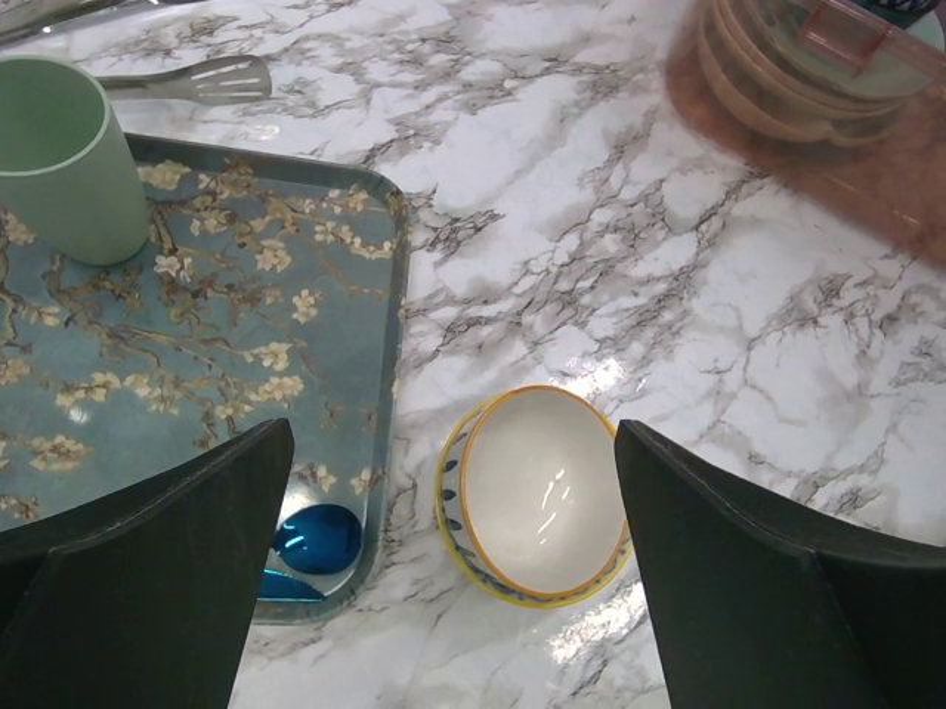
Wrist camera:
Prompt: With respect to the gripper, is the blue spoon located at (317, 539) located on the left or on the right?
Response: left

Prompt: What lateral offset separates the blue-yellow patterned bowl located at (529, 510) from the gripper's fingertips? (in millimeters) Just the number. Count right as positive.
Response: 40

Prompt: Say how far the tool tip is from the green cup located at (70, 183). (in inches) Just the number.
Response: 10.6

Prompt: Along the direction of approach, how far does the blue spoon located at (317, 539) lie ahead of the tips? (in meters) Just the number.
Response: 0.050

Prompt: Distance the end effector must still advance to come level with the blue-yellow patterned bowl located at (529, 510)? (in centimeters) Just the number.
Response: 8.3

